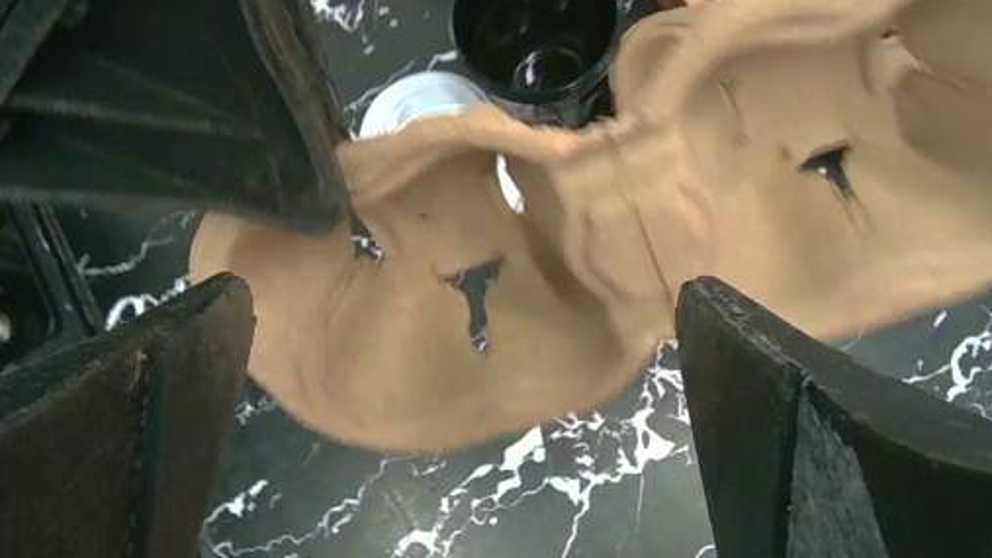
[request] Suppose the carrier were placed in the black cup's spot. Would it appear smaller in the camera image than it does now?
(a) yes
(b) no
[reply] (a)
[request] If the black cup were moved slightly rightward in the frame, would it get farther from the carrier in the image?
(a) yes
(b) no
[reply] (b)
[request] Consider two statements: the carrier is to the right of the black cup, and the carrier is to the left of the black cup. Which statement holds, the second claim or the first claim?
(a) the first claim
(b) the second claim
[reply] (a)
[request] Does the black cup fall short of being as far from the camera as the carrier?
(a) yes
(b) no
[reply] (b)
[request] Sliding a ruler held flat across the picture from its bottom edge upward, which of the carrier or the black cup does the ruler reach first?
(a) the black cup
(b) the carrier
[reply] (b)
